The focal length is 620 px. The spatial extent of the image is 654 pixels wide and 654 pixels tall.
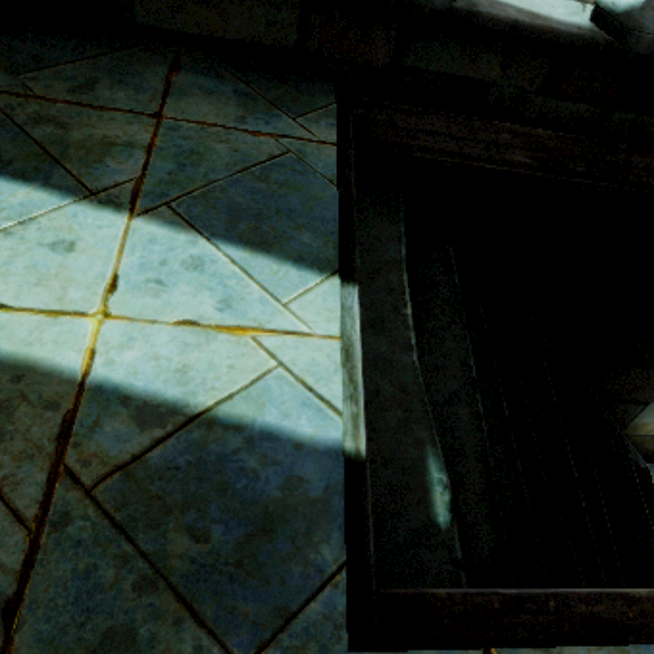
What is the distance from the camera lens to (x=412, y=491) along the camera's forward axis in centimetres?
177

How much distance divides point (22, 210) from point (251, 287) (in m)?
0.69

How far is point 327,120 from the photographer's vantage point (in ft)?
8.09

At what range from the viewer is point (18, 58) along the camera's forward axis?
239cm

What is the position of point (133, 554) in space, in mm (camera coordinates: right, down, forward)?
(-393, 475, 1313)

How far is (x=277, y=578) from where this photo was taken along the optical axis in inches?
51.7

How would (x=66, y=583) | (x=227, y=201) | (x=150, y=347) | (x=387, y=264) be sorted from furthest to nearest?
(x=387, y=264) → (x=227, y=201) → (x=150, y=347) → (x=66, y=583)

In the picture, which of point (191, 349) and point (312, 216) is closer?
point (191, 349)

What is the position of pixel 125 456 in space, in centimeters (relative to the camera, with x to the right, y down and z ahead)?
(-45, 30, 145)

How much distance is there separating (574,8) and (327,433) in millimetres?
2320

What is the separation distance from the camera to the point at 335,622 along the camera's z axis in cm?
127

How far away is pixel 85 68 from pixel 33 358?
1.33 m

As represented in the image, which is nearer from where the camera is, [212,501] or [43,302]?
[212,501]

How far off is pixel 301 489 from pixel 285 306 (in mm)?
570

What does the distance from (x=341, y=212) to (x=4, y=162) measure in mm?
1041

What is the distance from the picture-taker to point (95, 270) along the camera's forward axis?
180 cm

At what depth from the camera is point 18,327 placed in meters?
1.64

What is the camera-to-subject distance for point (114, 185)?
6.67 feet

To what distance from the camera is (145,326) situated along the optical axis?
1.70 m

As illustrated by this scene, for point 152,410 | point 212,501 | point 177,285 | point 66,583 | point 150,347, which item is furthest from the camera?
point 177,285

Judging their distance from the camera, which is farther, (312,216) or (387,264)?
(387,264)

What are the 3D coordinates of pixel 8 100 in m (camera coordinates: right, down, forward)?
(-1.05, -0.75, 2.22)

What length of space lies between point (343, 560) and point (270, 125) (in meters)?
1.65
